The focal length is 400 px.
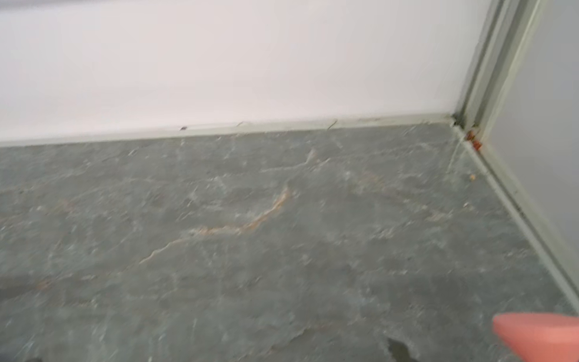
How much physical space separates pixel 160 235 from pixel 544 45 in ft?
1.488

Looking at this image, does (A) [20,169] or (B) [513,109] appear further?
(B) [513,109]

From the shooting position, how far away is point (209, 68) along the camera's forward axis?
0.478 m

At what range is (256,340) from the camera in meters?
0.336

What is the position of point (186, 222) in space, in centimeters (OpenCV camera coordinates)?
(-11.3, 4.1, 41.6)

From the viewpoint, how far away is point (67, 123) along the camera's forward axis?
495 mm

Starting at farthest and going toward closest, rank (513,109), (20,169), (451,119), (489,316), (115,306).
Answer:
(451,119) > (513,109) > (20,169) > (489,316) > (115,306)

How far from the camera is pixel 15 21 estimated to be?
406 millimetres

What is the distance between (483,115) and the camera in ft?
1.827

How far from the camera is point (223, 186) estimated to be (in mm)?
457

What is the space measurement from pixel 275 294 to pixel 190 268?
0.276 ft

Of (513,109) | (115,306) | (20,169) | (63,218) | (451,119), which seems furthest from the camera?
(451,119)

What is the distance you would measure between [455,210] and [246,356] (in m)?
0.262

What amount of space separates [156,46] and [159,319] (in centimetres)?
29.2

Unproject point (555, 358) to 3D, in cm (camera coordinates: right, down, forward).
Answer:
(12.6, 8.0, 22.6)

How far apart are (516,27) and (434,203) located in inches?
8.45

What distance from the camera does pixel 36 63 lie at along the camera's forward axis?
43.9 cm

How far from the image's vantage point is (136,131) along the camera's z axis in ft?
1.696

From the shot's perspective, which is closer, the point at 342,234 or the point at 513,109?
the point at 342,234

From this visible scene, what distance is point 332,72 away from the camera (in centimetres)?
50.5

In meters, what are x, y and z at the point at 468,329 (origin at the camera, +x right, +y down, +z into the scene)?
(0.140, 0.111, 0.361)

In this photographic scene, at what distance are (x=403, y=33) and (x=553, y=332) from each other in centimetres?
34.9
